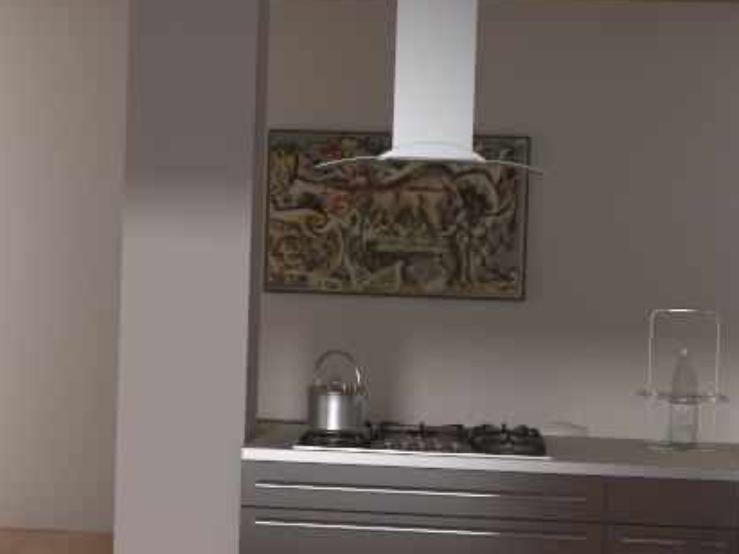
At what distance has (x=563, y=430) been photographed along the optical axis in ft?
20.3

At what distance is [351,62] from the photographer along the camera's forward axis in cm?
781

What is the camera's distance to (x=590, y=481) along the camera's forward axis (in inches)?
190

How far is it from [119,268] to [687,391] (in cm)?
356

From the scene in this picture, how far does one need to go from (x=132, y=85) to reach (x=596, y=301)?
3.52m

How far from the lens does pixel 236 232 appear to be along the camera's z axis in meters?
4.91

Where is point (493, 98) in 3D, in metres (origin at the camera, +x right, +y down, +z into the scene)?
(0.60, -0.87, 7.80)

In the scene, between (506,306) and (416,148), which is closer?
(416,148)

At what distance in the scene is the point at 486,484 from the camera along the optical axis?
484 cm

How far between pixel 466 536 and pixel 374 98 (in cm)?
341

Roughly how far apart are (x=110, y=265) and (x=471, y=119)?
133 inches

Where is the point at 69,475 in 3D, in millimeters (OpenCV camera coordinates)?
(-1504, 995, 7931)

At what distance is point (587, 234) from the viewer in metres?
7.81

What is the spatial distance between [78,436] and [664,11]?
3.55m

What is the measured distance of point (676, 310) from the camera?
5.24 m

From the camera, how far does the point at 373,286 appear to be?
783 centimetres

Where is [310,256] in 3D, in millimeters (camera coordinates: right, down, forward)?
(-294, -102, 7838)

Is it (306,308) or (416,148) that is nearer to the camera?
(416,148)

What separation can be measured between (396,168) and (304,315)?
2.80 ft

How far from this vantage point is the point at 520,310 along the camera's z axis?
7.83 meters
